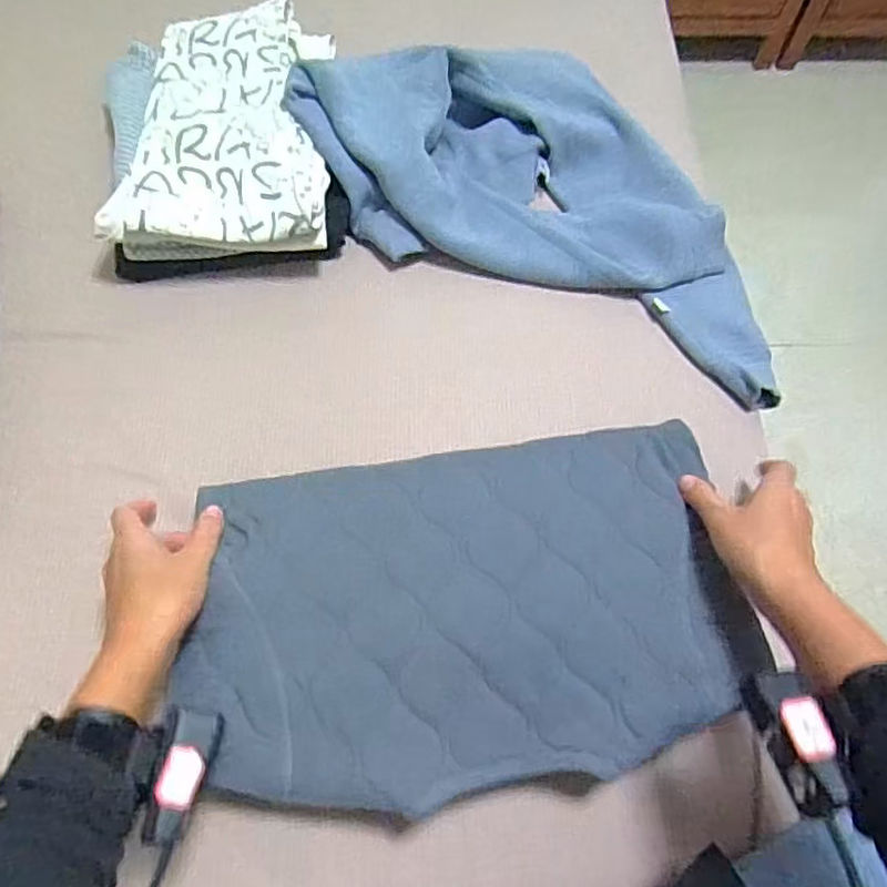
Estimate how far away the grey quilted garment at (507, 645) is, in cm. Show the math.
Edge pixels: (169, 702), (757, 618)
Real size ~ 42.0 cm
Size in pixels = sqrt((757 - 169)**2 + (702 - 618)**2) = 594 px
Focal length ~ 680 px
Depth = focal length * real size / size in pixels = 680 * 42.0 / 594 = 48.1 cm
